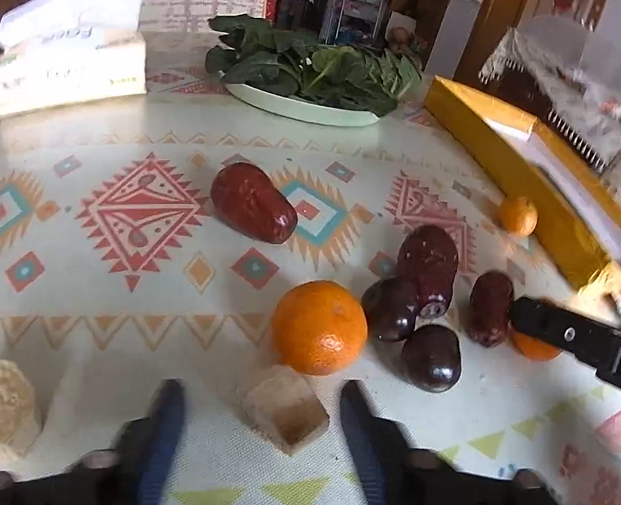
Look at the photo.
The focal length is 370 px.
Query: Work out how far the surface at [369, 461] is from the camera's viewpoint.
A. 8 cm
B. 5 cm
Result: A
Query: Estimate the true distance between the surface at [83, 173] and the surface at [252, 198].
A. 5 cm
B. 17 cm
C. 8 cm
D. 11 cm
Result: D
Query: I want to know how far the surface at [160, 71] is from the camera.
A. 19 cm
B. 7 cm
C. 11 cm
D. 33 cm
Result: D
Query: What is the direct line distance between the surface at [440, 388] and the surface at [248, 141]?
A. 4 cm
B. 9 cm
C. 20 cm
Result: C
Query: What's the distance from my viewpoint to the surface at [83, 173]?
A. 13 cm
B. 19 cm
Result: B
